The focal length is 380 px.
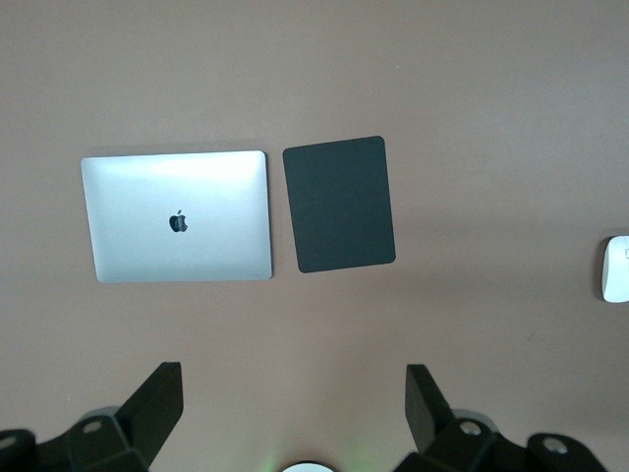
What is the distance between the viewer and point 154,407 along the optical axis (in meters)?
0.126

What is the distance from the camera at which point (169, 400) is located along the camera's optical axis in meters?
0.140

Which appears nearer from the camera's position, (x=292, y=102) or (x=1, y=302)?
(x=292, y=102)

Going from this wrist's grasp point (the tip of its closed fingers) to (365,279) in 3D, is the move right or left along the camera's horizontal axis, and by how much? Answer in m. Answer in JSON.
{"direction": "right", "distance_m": 0.091}

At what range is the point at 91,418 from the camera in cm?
10.8

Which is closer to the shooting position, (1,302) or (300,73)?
(300,73)

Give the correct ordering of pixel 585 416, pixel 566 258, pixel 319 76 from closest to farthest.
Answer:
pixel 319 76
pixel 566 258
pixel 585 416

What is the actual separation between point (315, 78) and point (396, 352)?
0.478 metres

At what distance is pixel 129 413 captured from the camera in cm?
11.5

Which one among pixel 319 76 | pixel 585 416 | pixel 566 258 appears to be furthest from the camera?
pixel 585 416

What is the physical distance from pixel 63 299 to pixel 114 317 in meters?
0.095

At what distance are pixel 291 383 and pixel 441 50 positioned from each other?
0.606 metres

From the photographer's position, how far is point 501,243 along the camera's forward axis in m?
0.631

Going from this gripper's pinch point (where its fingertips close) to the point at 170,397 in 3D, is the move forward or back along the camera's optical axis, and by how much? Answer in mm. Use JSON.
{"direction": "back", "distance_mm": 24}

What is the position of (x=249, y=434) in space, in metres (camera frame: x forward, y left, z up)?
(0.705, 0.127, -0.361)

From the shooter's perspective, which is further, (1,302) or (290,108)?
(1,302)

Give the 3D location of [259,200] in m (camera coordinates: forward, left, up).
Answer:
(0.617, 0.093, 0.065)

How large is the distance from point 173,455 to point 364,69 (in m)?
0.769

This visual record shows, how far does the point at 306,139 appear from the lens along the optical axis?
608 mm

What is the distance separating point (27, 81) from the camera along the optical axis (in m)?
0.604

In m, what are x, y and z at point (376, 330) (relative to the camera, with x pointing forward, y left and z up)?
(0.663, -0.103, -0.158)

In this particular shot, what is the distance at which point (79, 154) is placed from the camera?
62.2 centimetres

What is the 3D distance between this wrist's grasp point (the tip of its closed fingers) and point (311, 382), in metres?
0.554

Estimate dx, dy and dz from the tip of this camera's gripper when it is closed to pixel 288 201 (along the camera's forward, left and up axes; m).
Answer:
(0.462, 0.037, 0.126)

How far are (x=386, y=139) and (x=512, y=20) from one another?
0.255m

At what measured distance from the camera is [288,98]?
59.8cm

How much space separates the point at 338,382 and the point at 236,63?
56.2 centimetres
